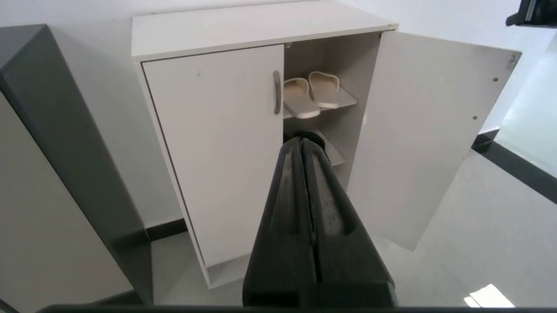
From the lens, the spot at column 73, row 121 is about 63cm away.
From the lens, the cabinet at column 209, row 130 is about 60cm away.
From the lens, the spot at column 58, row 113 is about 57cm away.
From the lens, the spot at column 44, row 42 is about 59cm away.
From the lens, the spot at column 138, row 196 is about 97cm away.
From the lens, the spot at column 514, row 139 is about 145cm away.
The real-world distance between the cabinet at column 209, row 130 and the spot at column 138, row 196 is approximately 54cm.
